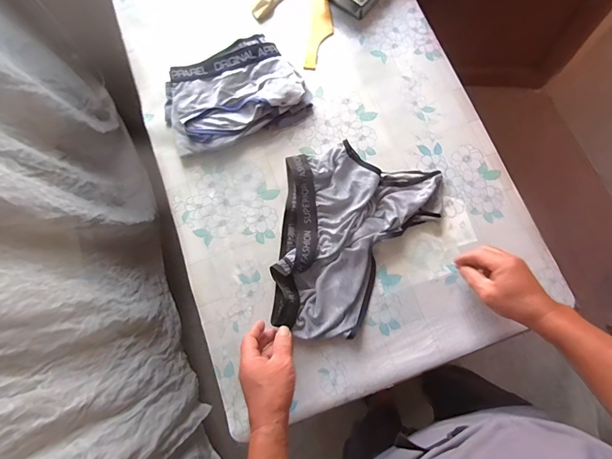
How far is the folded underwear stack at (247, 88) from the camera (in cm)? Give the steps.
Edges: (165, 122), (296, 68)
Physical size ~ 26.2 cm
Apparent size = sqrt((296 - 165)**2 + (122 - 68)**2) = 142 px
Focal length ~ 360 px
Distance from the camera = focal length * physical size / apparent size = 360 * 26.2 / 142 = 66.4 cm
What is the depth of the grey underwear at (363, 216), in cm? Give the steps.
Edges: (345, 139), (345, 337)
Physical size ~ 33.3 cm
Apparent size = 337 - 139 = 198 px
Distance from the camera = focal length * physical size / apparent size = 360 * 33.3 / 198 = 60.5 cm
